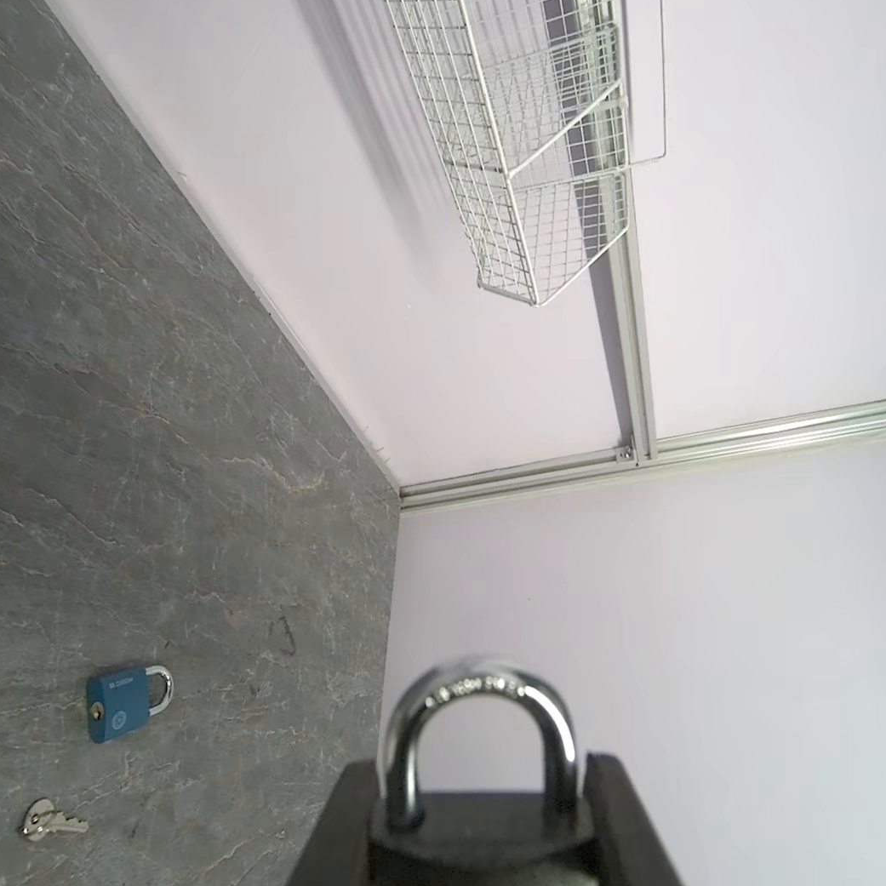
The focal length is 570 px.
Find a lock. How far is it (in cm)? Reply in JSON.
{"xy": [484, 866], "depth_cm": 7.4}
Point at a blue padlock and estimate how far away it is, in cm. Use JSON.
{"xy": [121, 706], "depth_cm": 37.2}
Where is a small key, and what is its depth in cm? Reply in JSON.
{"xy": [42, 820], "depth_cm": 32.7}
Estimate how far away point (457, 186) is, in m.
0.42
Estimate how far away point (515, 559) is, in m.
0.86
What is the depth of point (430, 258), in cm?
63.3
